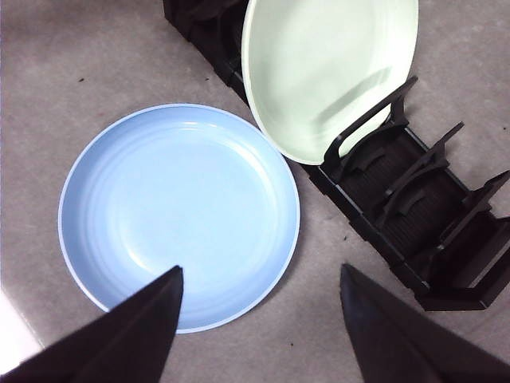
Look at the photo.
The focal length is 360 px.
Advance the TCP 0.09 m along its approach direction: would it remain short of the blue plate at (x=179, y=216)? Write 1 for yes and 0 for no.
1
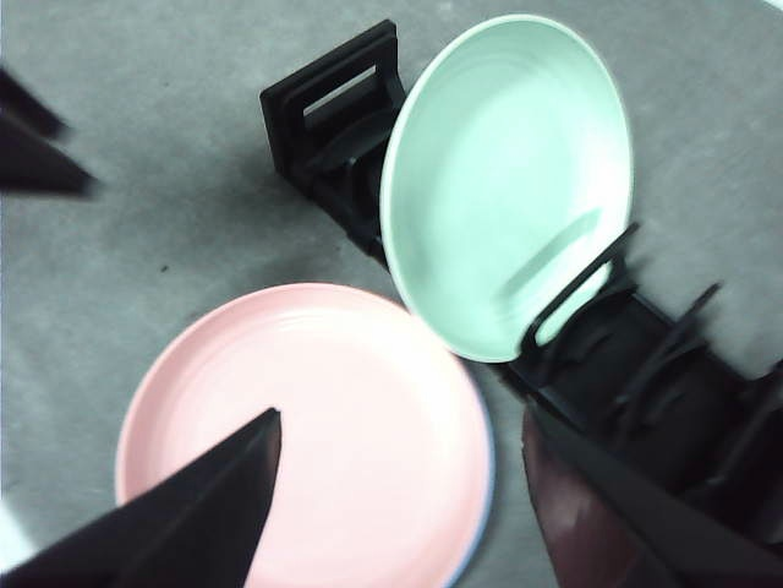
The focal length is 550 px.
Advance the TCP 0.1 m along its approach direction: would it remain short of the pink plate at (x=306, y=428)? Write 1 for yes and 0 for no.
1
